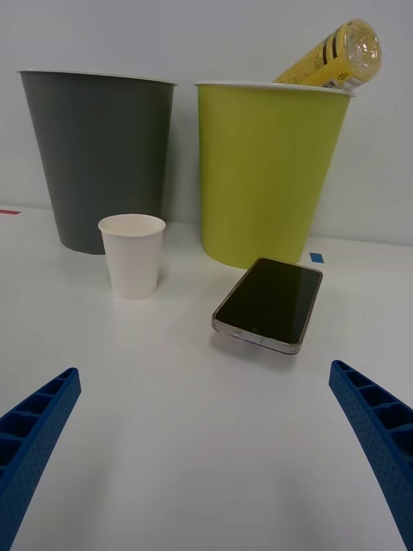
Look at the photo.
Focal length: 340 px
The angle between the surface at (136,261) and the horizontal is 80 degrees.
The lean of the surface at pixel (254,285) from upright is 89 degrees.
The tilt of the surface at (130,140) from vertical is 10 degrees.
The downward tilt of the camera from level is 27 degrees.
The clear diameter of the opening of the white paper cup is 0.06 meters.
